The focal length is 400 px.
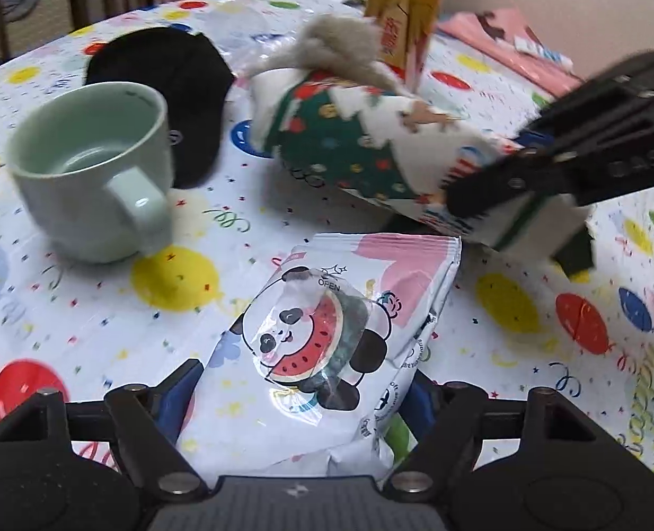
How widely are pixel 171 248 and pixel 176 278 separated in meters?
0.02

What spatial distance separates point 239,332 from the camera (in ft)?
0.43

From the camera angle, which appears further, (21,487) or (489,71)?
(489,71)

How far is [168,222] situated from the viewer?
0.15 m

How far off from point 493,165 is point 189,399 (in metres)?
0.14

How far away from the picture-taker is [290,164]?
0.678ft

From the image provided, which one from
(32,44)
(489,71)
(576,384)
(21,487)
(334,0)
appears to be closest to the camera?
(21,487)

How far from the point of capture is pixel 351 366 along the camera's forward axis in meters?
0.12

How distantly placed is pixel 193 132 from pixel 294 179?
78 millimetres

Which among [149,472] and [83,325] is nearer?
[149,472]

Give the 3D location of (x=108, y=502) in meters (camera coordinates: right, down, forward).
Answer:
(-0.034, 0.038, 0.048)

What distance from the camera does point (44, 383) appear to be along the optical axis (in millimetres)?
148

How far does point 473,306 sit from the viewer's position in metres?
0.22

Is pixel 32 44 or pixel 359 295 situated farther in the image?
pixel 32 44

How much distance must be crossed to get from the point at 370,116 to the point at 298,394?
13.0 centimetres

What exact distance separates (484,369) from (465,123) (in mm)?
124

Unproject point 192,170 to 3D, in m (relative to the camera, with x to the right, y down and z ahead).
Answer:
(-0.086, -0.062, 0.241)

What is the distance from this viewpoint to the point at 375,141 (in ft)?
0.59

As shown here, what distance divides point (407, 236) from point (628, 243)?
29.3cm

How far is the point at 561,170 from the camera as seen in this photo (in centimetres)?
12.1

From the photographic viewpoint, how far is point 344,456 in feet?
0.33

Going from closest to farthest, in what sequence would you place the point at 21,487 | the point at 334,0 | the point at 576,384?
the point at 21,487
the point at 576,384
the point at 334,0

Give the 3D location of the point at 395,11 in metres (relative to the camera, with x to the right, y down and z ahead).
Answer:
(0.062, -0.215, 0.285)
